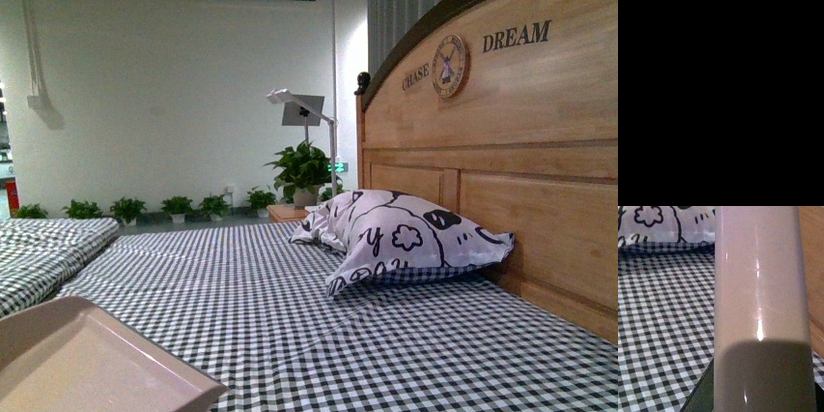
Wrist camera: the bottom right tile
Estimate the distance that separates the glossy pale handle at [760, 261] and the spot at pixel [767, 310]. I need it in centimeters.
I'd say 1.3 cm.
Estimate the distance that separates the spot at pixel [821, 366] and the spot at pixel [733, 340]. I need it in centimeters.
I'd say 49.5 cm.
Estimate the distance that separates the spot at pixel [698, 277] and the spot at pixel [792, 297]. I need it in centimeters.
I'd say 65.9 cm.
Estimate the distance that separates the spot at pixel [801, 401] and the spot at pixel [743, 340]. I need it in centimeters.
I'd say 1.8 cm.
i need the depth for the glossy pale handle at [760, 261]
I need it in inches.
Roughly 3.0 in.
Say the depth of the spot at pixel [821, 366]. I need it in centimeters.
Maybe 52.8 cm.
